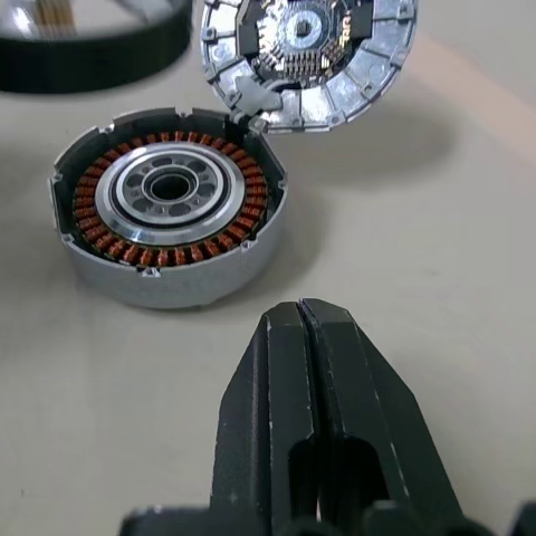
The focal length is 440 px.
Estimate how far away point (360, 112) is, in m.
0.19
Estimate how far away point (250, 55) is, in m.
0.20
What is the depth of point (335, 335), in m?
0.08
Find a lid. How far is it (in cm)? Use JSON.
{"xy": [296, 66], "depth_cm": 19.2}
